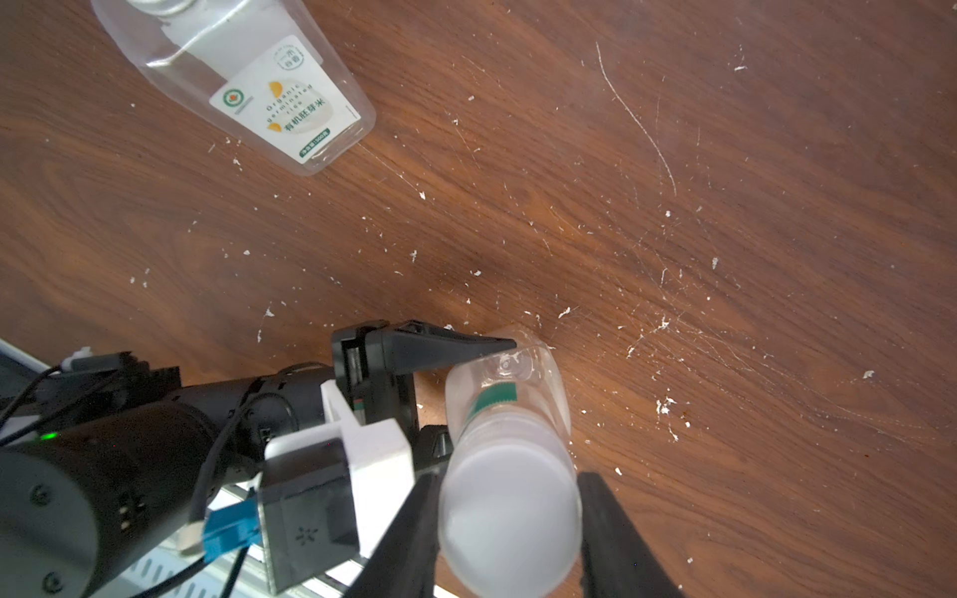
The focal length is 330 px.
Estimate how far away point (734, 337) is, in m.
0.294
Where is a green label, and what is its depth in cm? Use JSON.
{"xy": [324, 133], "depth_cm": 25.6}
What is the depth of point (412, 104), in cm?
29.1
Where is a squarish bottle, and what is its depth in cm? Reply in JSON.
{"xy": [510, 503], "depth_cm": 8.1}
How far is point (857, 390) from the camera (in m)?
0.294
